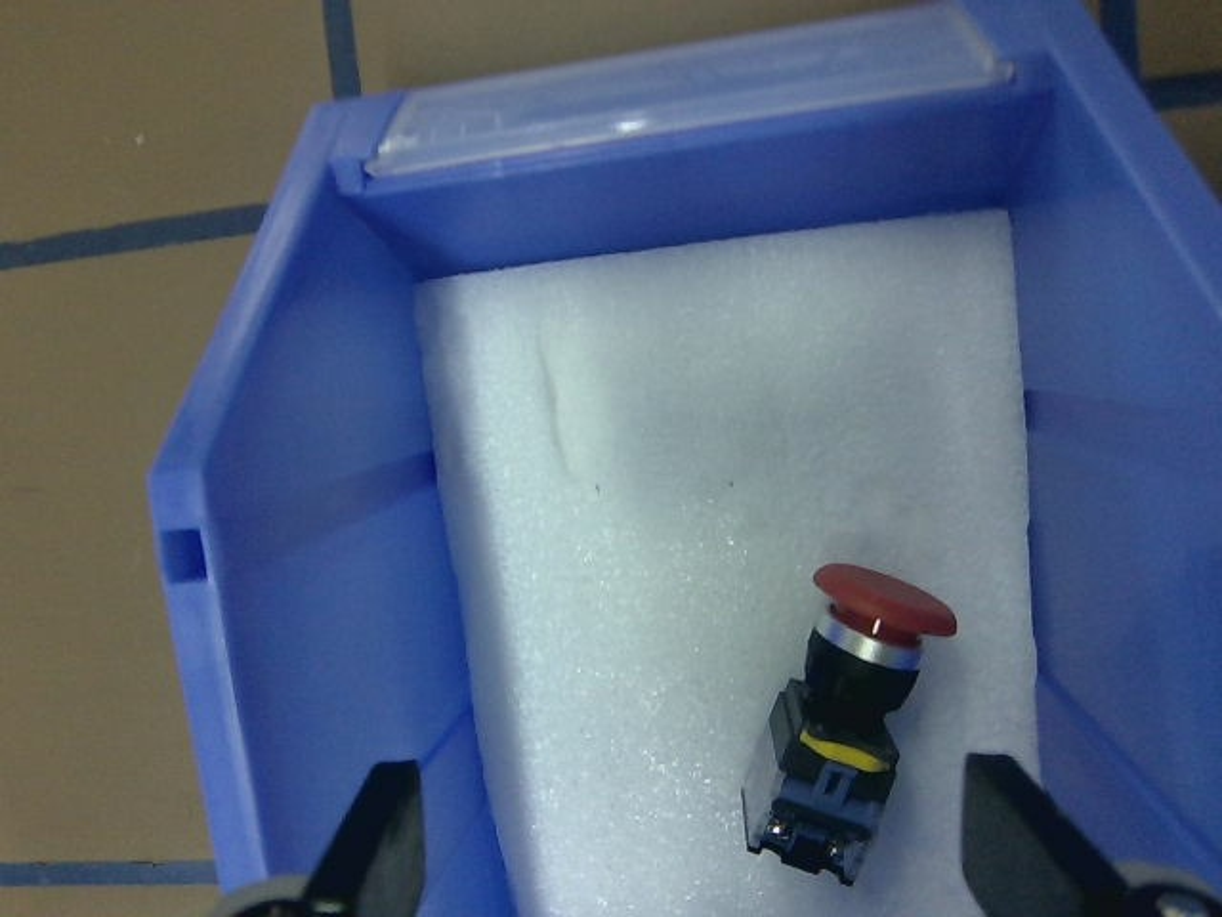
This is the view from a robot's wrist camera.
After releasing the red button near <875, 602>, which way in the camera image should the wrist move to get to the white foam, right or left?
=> left
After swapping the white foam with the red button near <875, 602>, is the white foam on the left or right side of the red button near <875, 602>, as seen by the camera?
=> right
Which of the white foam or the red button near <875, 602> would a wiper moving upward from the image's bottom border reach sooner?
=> the red button
